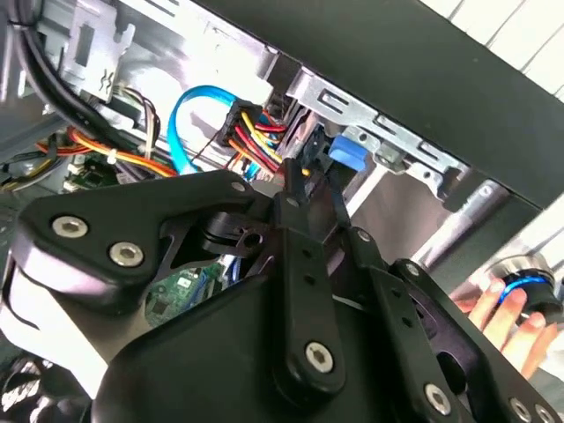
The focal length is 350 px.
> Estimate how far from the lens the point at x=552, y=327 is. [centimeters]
That's 36.6 cm.
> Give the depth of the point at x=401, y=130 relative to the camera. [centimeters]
The depth is 13.7 cm.
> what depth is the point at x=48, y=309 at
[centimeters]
It's roughly 6.9 cm from the lens.
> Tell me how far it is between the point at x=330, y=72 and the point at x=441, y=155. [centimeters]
Just about 5.8 cm.
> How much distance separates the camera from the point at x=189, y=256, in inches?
It's roughly 4.3 in from the lens.
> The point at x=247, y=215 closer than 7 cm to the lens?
no
